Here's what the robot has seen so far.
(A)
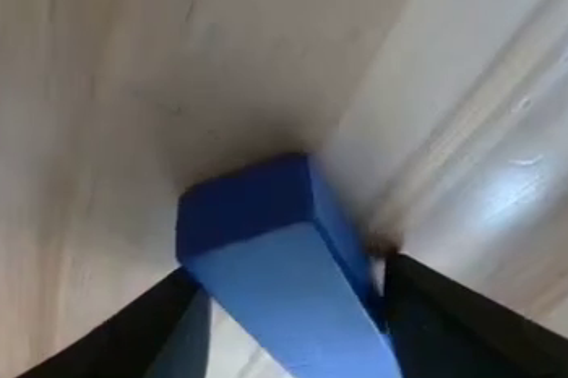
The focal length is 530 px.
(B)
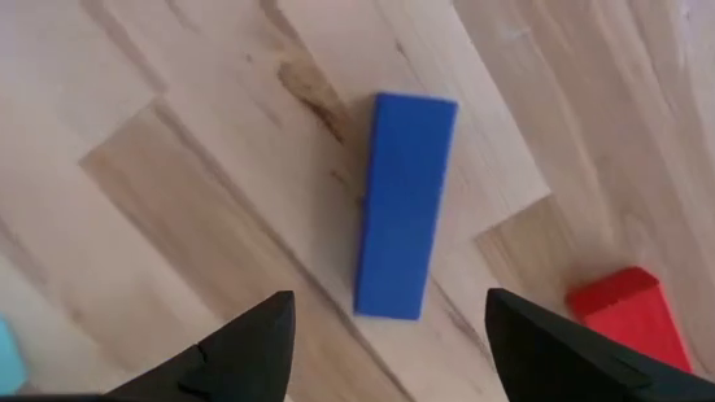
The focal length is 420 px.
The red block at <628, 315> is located 9.8 cm from the end effector's fingertips.
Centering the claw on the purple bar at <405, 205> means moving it 0.6 cm right and 1.6 cm up.
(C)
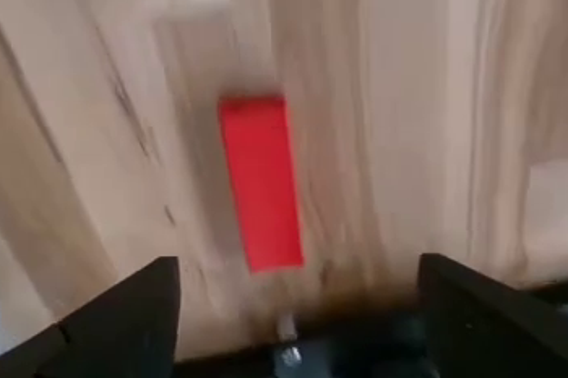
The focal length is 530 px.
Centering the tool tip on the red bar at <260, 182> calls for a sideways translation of 0.8 cm left.
